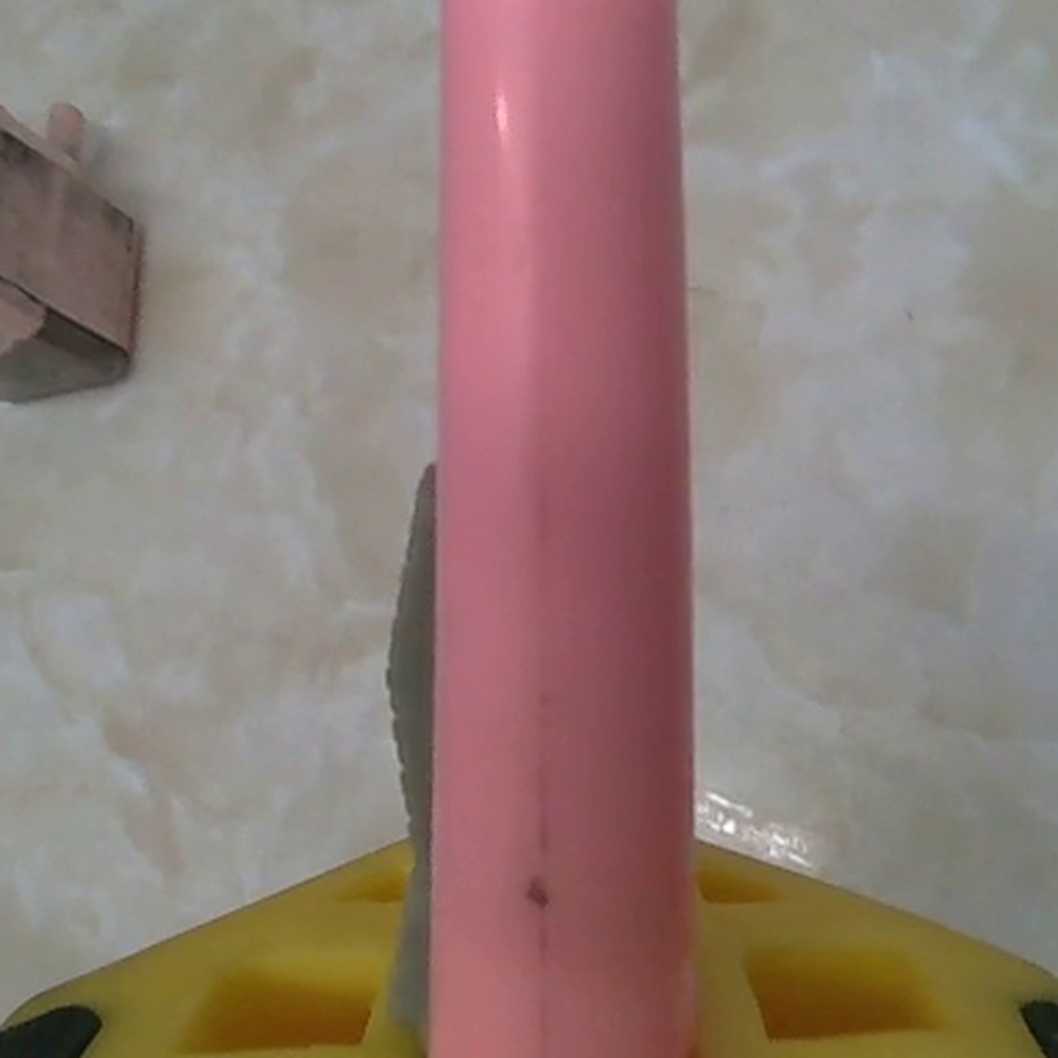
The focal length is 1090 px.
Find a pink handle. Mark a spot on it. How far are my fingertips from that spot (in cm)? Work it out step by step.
Where the fingertips would meet: at (545, 891), depth ≈ 9.3 cm
Pink handle: at (566, 1009), depth ≈ 5.1 cm
Forward = object depth - fingertip depth = 5.1 - 9.3 = -4.2 cm
Right of the fingertips ≈ 0.1 cm
Down from the fingertips ≈ -1.0 cm
Total distance = sqrt(forward^2 + right^2 + down^2) = sqrt((-4.2)^2 + 0.1^2 + (-1.0)^2) = 4.3 cm
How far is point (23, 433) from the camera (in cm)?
35.8
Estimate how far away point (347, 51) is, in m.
0.351
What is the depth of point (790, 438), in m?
0.267
